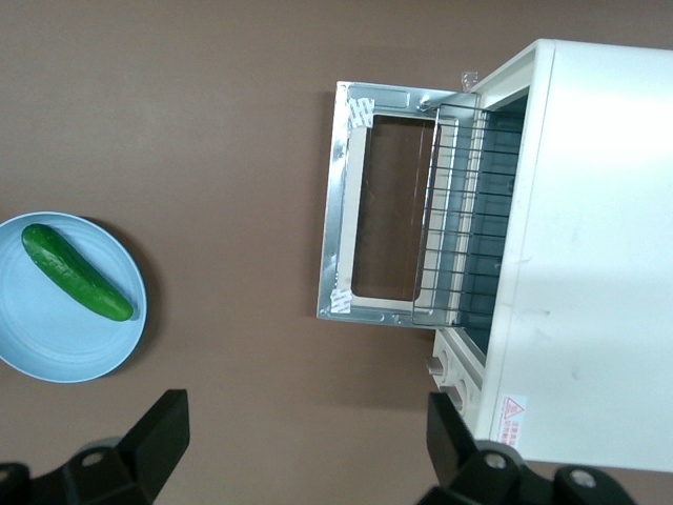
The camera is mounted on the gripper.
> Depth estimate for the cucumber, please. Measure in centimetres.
49.0cm
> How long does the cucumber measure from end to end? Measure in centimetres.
16.1cm
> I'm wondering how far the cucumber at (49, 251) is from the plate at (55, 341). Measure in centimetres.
13.5cm
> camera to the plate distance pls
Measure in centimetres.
54.2cm
